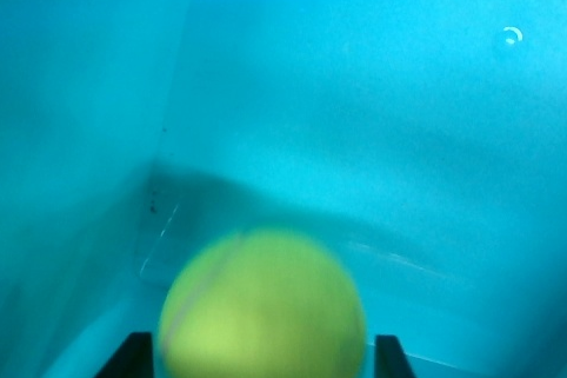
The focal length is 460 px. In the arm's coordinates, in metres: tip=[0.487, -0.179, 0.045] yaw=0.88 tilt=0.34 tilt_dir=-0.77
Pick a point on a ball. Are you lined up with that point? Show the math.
Ball: pixel (261, 338)
Spot straight below the gripper: (267, 351)
Error right in the picture ≈ 0.001 m
Error up in the picture ≈ 0.028 m
Picture right, in the arm's axes = (cos(yaw), sin(yaw)) = (cos(0.88), sin(0.88)) = (0.637, 0.771)
Picture up, in the arm's axes = (-sin(yaw), cos(yaw)) = (-0.771, 0.637)
Move = error right × picture right + error up × picture up = 0.001 × (0.637, 0.771) + 0.028 × (-0.771, 0.637) = (-0.021, 0.019) m
Goal = tip + move = (0.487, -0.179) + (-0.021, 0.019) = (0.466, -0.160) m
Length of the move = √((-0.021)² + 0.019²) = 0.028 m
Lined up (within 0.02 m)? 0.028 ≥ 0.02, so no
